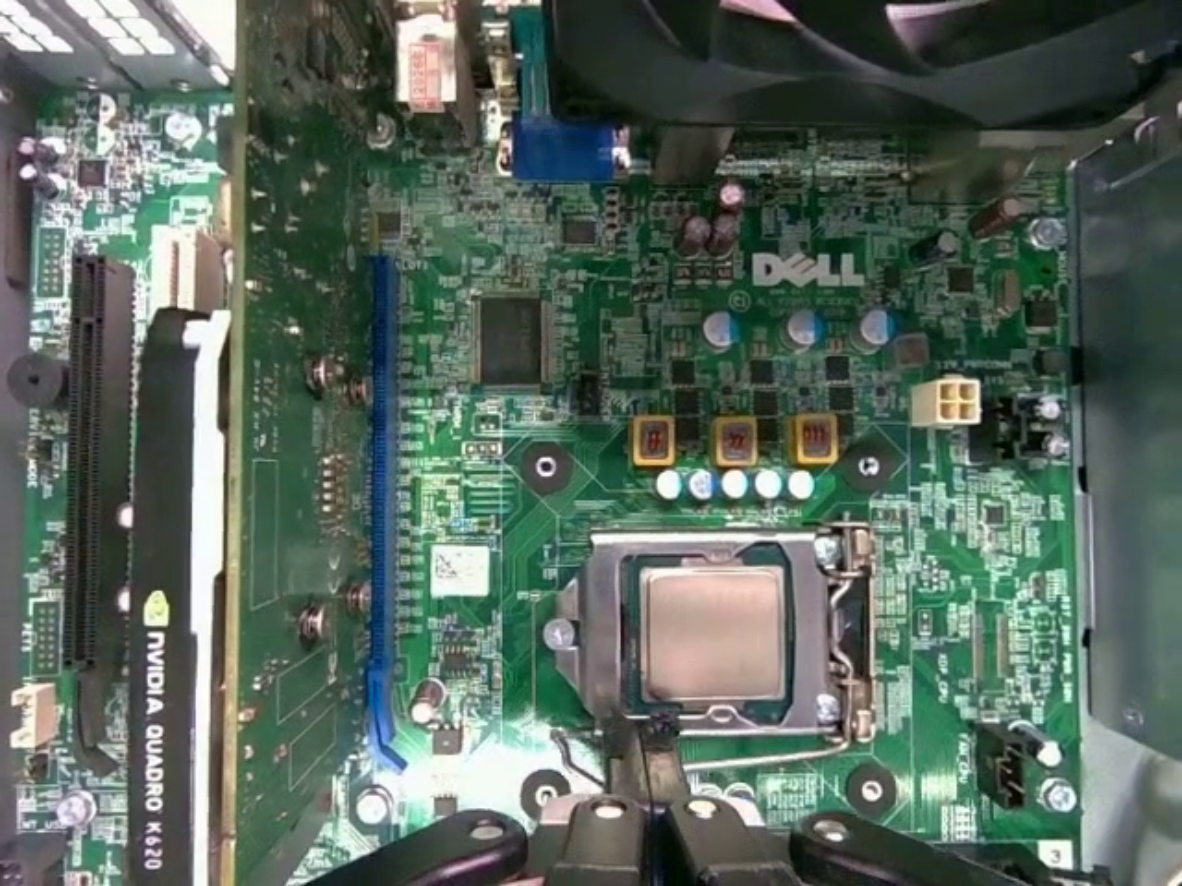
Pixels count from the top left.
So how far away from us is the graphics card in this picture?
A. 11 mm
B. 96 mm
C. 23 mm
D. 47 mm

B

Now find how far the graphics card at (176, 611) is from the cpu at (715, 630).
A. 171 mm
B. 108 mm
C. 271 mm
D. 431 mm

B

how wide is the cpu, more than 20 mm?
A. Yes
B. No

A

